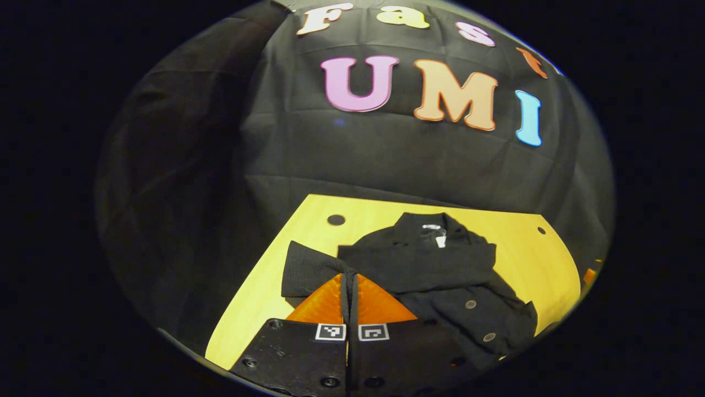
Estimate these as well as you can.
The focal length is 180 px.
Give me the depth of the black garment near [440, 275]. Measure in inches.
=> The black garment near [440, 275] sits about 10.9 in away.
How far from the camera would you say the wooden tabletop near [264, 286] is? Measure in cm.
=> That's 25.2 cm.
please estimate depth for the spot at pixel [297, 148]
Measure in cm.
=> I'd estimate 68.8 cm.
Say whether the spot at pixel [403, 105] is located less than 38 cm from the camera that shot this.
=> no
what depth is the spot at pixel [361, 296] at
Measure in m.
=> Roughly 0.100 m.
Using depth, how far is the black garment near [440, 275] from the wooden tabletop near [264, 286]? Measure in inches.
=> Just about 13.1 in.
